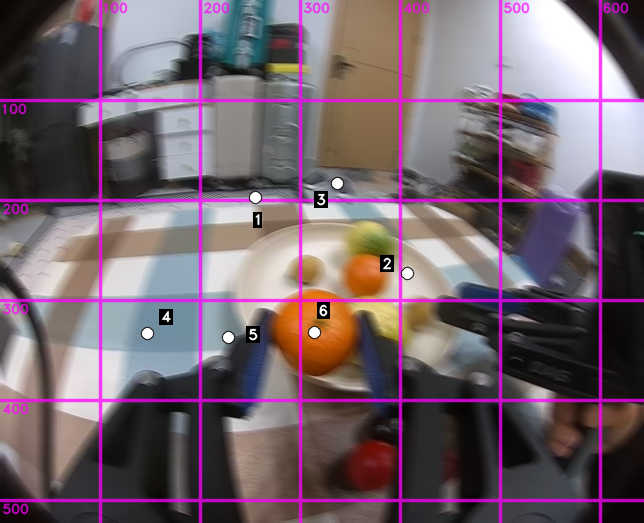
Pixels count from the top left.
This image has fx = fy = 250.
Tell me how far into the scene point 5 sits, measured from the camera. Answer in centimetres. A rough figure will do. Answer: 20 cm
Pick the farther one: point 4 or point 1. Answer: Point 1
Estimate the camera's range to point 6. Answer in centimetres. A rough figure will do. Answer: 9 cm
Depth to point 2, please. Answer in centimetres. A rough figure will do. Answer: 28 cm
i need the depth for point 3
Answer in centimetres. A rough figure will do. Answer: 189 cm
